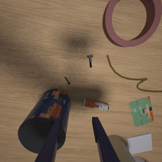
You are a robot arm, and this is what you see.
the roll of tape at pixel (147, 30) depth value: 18.9 centimetres.
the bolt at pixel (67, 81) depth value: 23.6 centimetres.
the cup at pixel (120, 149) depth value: 25.2 centimetres.
